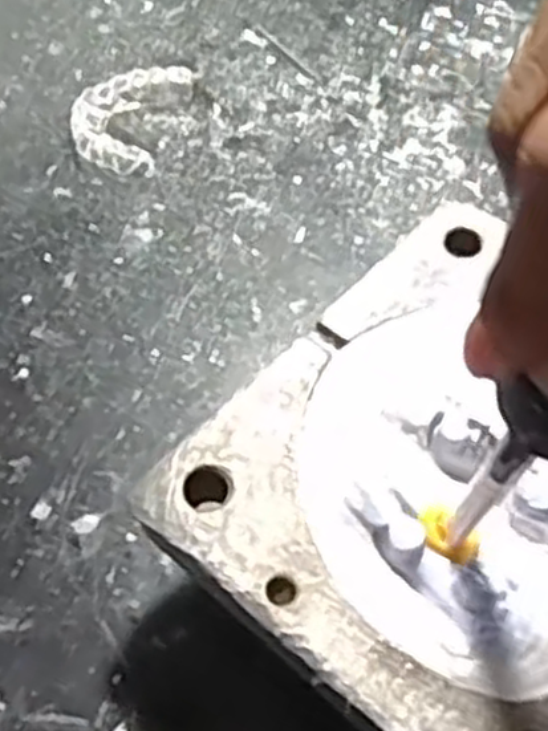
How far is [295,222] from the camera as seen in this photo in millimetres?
333

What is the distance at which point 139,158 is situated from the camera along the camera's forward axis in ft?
1.143

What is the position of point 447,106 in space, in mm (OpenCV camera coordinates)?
(65, -97, 364)

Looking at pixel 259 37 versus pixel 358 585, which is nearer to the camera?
pixel 358 585

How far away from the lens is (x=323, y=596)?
0.214m

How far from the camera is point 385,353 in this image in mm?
249

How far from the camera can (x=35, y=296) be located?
31.8 cm

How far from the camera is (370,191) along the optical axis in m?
0.340

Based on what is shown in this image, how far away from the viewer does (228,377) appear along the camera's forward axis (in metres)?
0.296

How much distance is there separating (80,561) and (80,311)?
0.085 metres

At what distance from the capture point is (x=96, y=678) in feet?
0.809

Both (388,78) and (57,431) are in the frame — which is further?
(388,78)

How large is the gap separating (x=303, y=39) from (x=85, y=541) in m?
0.227

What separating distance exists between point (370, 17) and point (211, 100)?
0.269 feet

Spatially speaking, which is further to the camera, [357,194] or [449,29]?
[449,29]

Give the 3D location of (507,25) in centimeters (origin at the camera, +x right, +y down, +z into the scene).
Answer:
(9.5, -13.9, 39.3)

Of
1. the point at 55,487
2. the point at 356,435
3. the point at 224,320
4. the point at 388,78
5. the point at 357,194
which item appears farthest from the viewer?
the point at 388,78

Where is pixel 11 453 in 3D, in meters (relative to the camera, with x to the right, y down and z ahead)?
(-0.075, 0.025, 0.284)

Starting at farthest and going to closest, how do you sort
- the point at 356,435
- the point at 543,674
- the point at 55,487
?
1. the point at 55,487
2. the point at 356,435
3. the point at 543,674

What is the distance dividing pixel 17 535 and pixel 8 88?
0.193 m

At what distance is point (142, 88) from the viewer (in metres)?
0.369

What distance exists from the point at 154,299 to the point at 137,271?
0.013 metres
